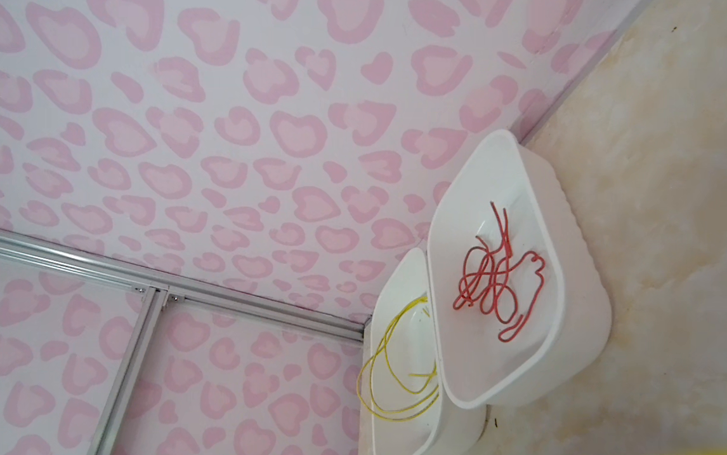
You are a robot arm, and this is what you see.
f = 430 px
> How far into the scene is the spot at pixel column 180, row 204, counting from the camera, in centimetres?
roughly 67.7cm
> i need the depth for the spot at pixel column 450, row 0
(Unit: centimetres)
roughly 43.6cm
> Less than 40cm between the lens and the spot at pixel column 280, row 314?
no
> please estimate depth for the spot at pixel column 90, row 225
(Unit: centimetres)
roughly 72.2cm
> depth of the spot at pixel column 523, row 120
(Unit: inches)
roughly 20.5in
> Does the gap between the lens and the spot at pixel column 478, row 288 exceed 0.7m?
no
